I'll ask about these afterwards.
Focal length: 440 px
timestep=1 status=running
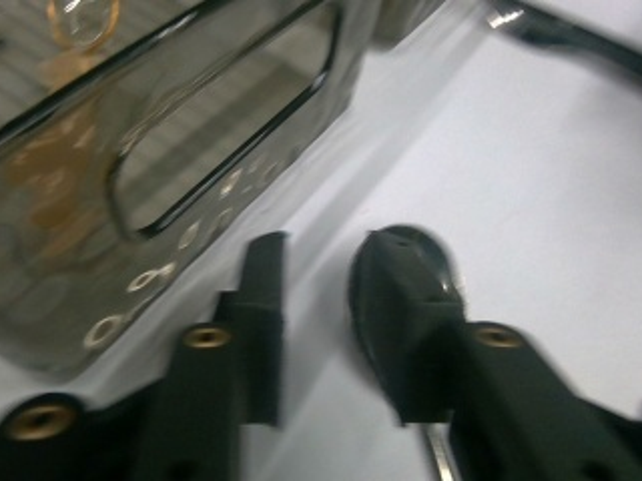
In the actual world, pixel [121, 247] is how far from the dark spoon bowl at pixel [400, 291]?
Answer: 0.060 m.
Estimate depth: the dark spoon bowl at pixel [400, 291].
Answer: 0.083 m.
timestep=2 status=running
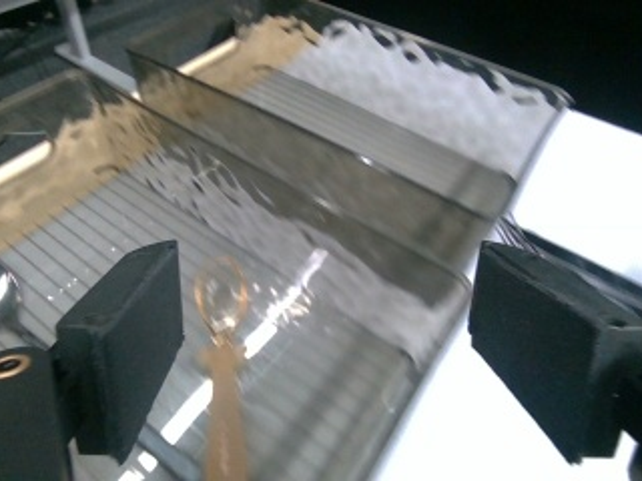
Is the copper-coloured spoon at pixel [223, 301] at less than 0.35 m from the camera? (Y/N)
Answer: Y.
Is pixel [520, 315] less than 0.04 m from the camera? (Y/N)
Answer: N.
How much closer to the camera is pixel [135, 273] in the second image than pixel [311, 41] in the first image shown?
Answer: 0.119 m.
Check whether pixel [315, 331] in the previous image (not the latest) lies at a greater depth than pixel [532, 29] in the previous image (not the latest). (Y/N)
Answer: N.
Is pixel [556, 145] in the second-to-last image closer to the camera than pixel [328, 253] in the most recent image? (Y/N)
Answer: Y.
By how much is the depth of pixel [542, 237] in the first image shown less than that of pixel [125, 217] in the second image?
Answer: 0.115 m.
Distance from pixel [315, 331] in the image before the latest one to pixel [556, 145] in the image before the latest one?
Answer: 0.137 m.
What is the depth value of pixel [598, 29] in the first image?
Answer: 0.245 m.
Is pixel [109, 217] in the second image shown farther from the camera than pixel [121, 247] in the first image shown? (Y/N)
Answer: Y.
